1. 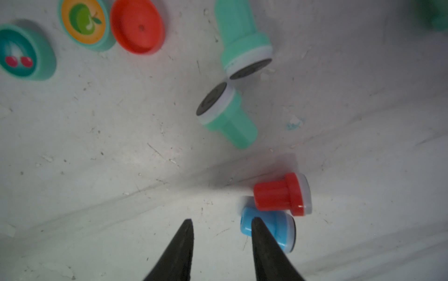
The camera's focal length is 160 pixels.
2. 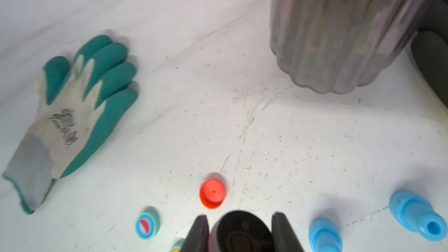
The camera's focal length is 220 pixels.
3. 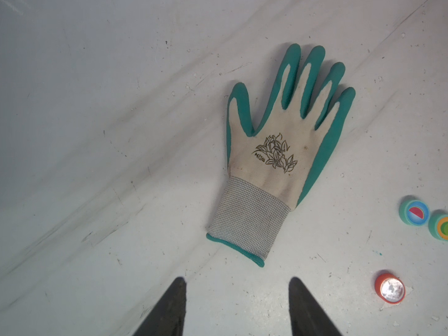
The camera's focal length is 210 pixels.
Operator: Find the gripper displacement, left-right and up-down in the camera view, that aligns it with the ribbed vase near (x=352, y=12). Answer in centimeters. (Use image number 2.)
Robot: 4.7 cm to the right / 7.8 cm up
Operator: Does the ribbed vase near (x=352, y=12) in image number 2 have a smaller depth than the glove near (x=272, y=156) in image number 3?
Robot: yes
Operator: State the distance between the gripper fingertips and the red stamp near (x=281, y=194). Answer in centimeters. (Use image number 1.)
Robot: 4.3 cm
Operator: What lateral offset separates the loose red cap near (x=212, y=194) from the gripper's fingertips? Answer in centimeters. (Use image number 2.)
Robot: 2.8 cm to the left
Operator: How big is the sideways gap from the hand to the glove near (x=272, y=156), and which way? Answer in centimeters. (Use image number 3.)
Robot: 3.6 cm to the right
